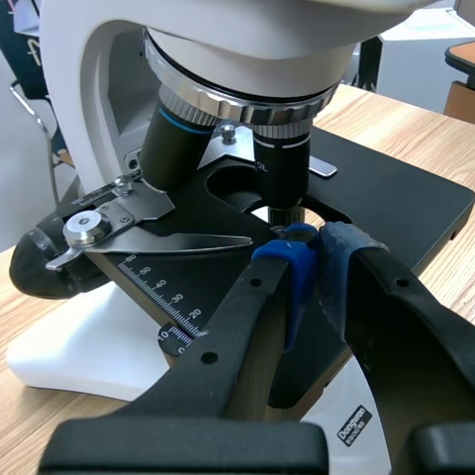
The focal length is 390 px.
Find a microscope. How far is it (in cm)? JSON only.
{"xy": [187, 101], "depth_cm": 12.4}
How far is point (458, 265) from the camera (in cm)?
39.8
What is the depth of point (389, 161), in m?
0.199
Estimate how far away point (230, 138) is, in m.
0.213
